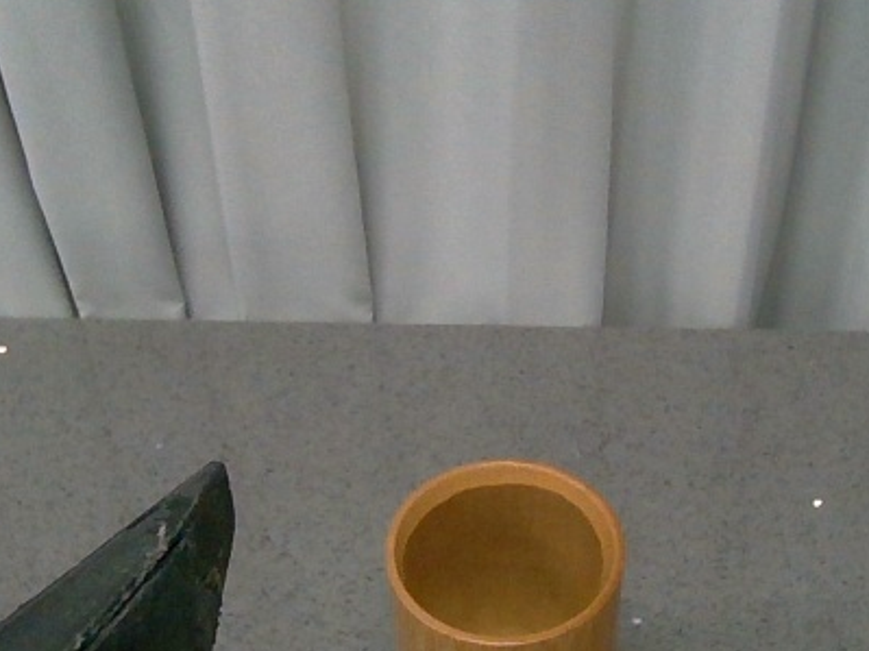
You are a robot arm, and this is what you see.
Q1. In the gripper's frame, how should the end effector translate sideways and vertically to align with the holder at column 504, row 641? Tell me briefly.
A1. The gripper should go 0.7 cm left and 15.0 cm down.

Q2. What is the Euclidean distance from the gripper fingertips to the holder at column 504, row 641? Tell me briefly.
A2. Close to 17.8 cm.

